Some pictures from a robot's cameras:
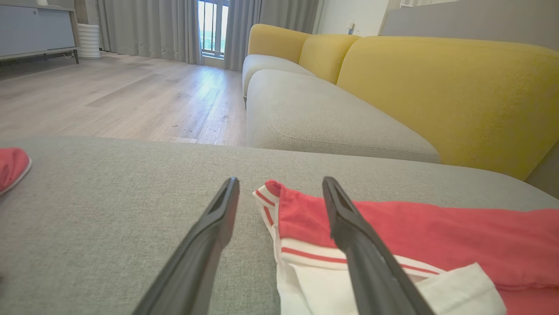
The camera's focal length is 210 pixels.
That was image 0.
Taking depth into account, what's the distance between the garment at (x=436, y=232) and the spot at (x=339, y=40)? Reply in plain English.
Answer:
The 3D distance between the garment at (x=436, y=232) and the spot at (x=339, y=40) comes to 168.2 cm.
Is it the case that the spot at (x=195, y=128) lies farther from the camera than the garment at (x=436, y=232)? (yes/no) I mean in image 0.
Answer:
Yes.
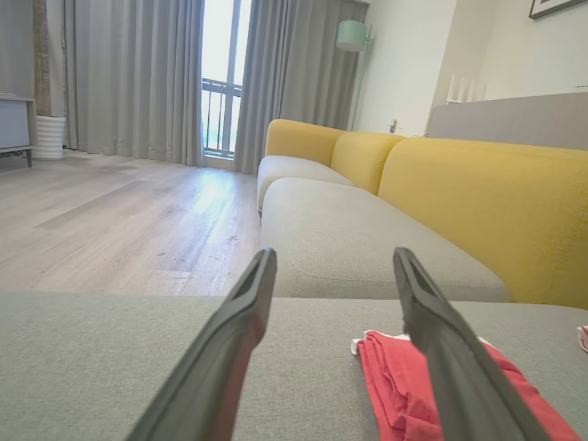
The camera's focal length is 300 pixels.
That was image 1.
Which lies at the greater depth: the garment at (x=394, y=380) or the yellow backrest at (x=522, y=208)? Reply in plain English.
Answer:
For the garment at (x=394, y=380) versus the yellow backrest at (x=522, y=208), the deeper object is the yellow backrest.
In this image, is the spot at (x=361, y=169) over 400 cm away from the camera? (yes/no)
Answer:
No.
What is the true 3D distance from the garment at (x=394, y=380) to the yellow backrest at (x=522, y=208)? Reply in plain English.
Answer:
The garment at (x=394, y=380) and the yellow backrest at (x=522, y=208) are 71.6 cm apart.
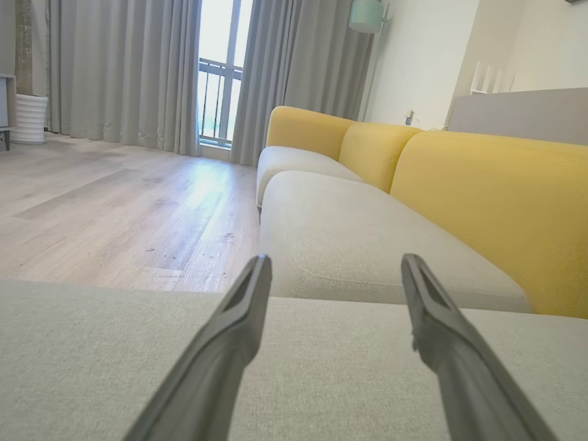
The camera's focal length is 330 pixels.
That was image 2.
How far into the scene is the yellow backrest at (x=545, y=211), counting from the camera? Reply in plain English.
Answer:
Looking through the camera, the yellow backrest at (x=545, y=211) is about 71.2 cm away.
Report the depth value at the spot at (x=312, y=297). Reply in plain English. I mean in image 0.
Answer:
From where the picture was taken, the spot at (x=312, y=297) is about 12.9 cm away.
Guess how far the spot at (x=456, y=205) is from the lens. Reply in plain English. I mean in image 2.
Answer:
The camera sees the spot at (x=456, y=205) at a depth of 106.3 cm.
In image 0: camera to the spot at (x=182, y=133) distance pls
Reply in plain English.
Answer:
The depth of the spot at (x=182, y=133) is 116.8 cm.
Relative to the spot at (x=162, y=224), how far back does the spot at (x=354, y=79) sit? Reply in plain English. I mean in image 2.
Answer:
The camera's distance to the spot at (x=354, y=79) is greater than its distance to the spot at (x=162, y=224) by 189.7 cm.
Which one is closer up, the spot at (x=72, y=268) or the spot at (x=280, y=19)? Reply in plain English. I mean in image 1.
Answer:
Of the two, the spot at (x=72, y=268) and the spot at (x=280, y=19), the one nearest the camera is the spot at (x=72, y=268).
